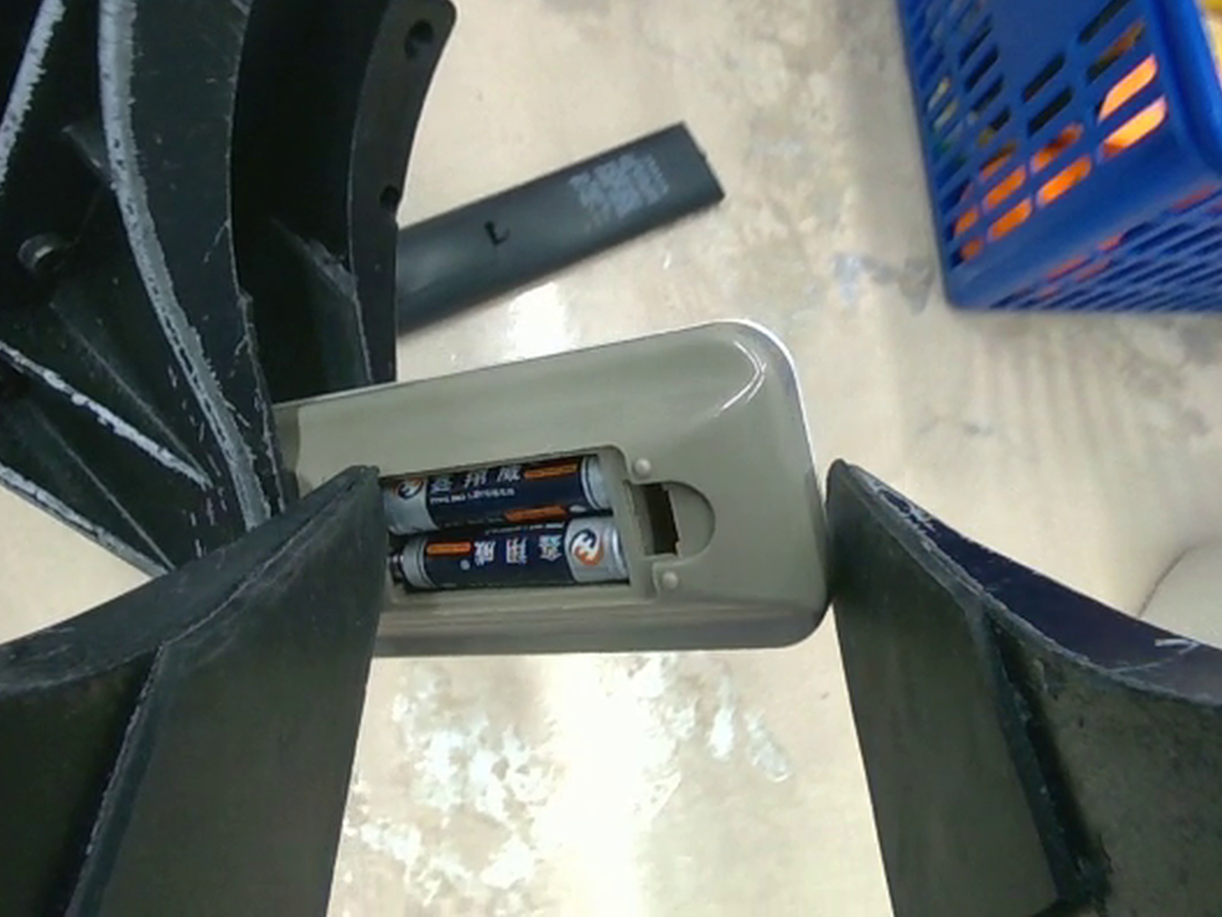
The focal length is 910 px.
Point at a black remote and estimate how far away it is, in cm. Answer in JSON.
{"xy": [556, 221], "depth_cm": 43.3}
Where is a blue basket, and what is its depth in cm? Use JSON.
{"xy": [1109, 281], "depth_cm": 42.3}
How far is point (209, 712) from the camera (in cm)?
8.1
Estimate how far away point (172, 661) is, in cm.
7.5
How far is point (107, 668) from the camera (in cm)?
6.8
